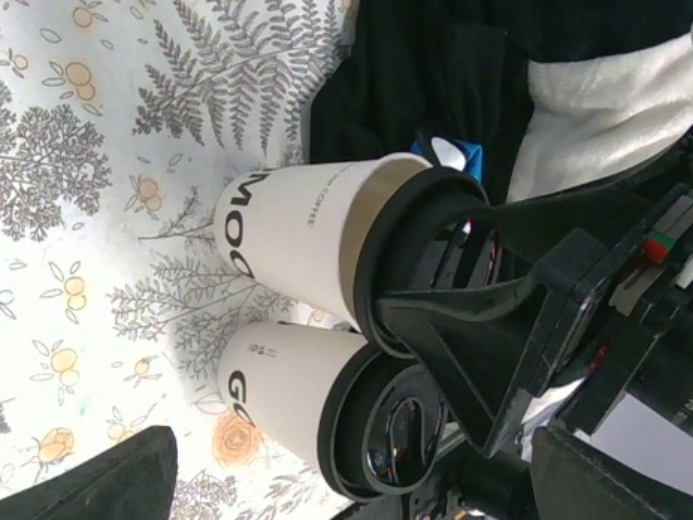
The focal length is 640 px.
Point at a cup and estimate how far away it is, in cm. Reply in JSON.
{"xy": [338, 399], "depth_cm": 30.4}
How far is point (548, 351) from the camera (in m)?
0.182
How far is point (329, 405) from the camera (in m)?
0.305
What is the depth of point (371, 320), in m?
0.278
